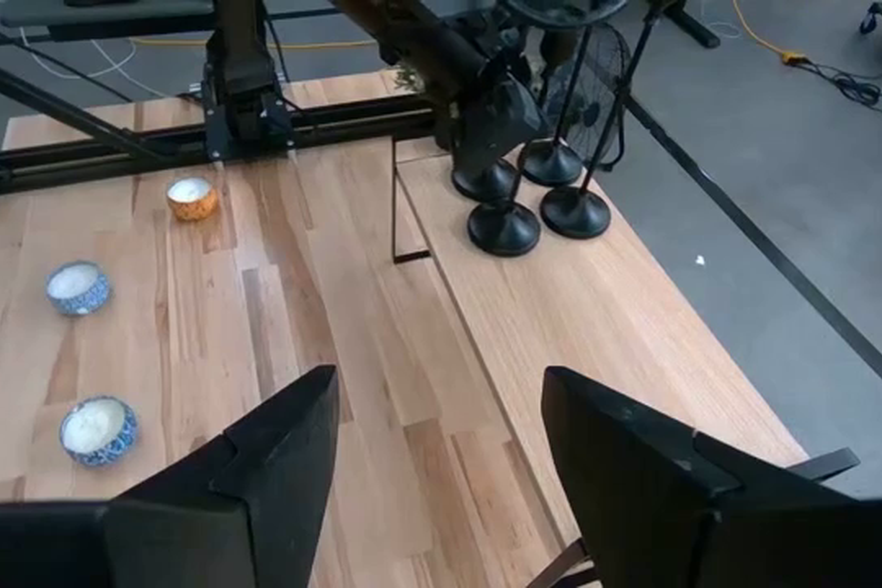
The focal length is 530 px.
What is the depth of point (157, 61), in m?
2.509
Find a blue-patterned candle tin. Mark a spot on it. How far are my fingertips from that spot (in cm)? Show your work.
Where the fingertips would meet: at (452, 384), depth ~ 10.9 cm
Blue-patterned candle tin: at (93, 458), depth ~ 47.7 cm
Forward = object depth - fingertip depth = 47.7 - 10.9 = 36.8 cm
Right of the fingertips ~ -29.0 cm
Down from the fingertips ~ 13.1 cm
Distance = sqrt(forward**2 + right**2 + down**2) = sqrt(36.8**2 + (-29.0)**2 + 13.1**2) = 48.7 cm
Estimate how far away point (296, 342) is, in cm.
59.4
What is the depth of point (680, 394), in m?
0.407
